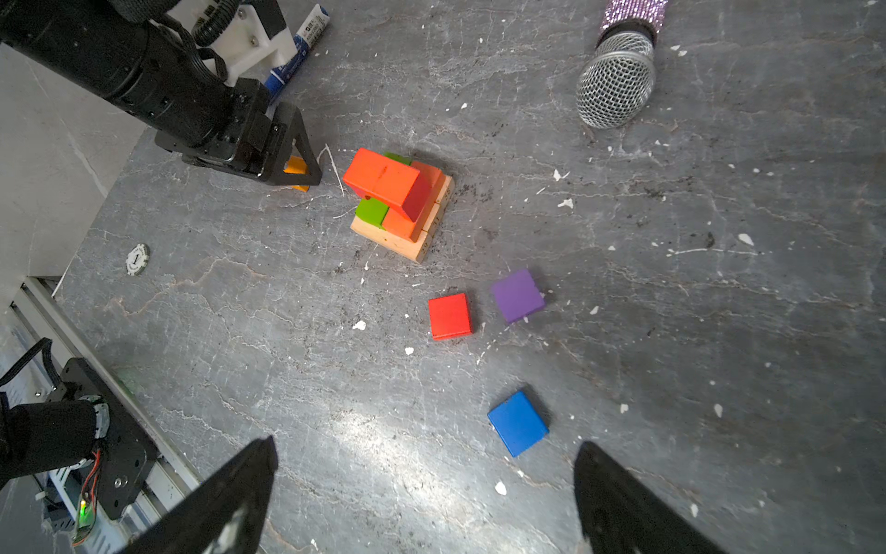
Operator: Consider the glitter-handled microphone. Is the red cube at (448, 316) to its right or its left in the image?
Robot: left
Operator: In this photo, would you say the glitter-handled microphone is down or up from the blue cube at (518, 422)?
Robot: up
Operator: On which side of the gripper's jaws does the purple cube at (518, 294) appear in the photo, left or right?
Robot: right
